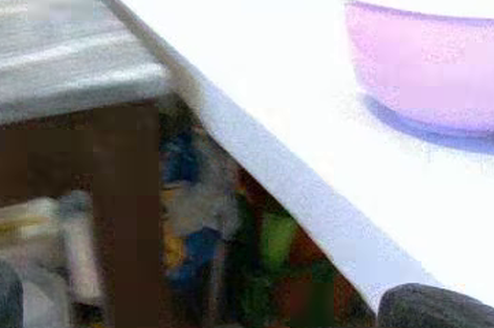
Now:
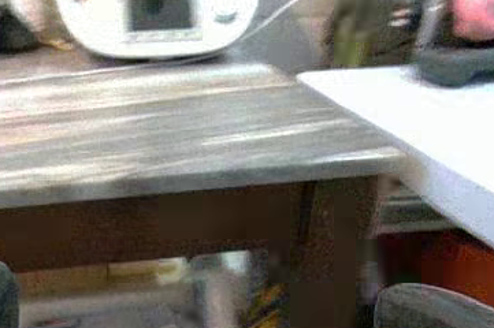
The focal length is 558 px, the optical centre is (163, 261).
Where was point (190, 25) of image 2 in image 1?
out of view
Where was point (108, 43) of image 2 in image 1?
out of view
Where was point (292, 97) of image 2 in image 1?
[74, 13]
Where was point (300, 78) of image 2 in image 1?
out of view
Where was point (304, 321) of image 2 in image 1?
[107, 276]
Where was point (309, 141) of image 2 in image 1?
[62, 65]
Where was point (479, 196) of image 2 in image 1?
[240, 117]
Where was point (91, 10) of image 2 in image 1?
out of view
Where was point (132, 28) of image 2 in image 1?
out of view
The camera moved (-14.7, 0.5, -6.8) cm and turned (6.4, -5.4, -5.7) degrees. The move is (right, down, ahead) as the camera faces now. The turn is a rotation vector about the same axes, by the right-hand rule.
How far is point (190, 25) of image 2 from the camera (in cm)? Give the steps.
Match in image 1: out of view, so can't triangulate
Estimated depth ≈ 75.5 cm
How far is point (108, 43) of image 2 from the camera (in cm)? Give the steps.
Match in image 1: out of view, so can't triangulate
Estimated depth ≈ 74.8 cm
